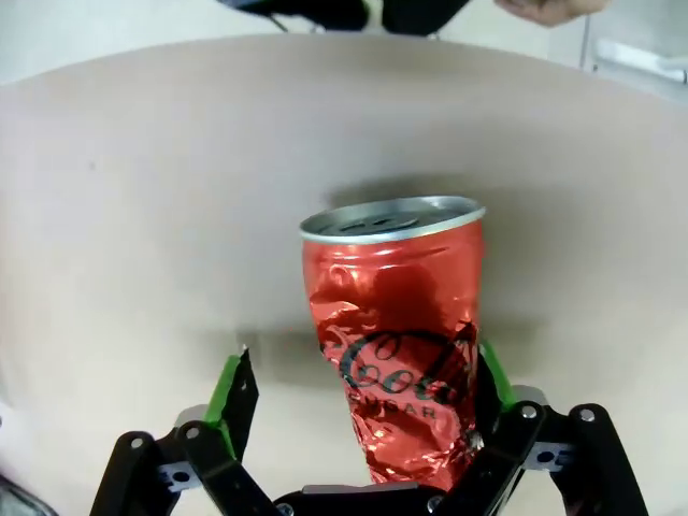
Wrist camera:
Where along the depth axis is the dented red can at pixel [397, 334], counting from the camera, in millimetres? 101 millimetres
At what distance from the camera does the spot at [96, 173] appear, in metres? 0.123 metres
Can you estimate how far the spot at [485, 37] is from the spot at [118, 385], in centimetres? 20.4 centimetres
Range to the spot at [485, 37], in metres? 0.099 metres
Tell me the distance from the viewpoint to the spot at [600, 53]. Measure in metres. 0.099 metres
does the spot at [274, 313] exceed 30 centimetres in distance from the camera no
